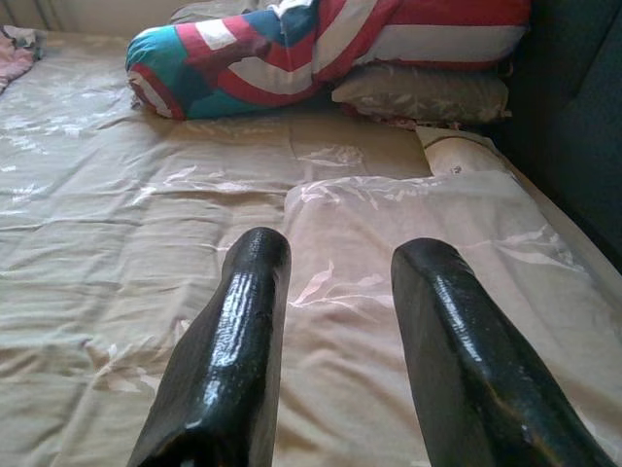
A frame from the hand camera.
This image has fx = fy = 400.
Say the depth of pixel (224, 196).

The camera is 27.3 inches from pixel (224, 196).

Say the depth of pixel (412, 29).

The camera is 29.9 inches from pixel (412, 29).

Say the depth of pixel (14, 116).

The camera is 32.0 inches from pixel (14, 116).

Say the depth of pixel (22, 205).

The camera is 24.3 inches from pixel (22, 205).

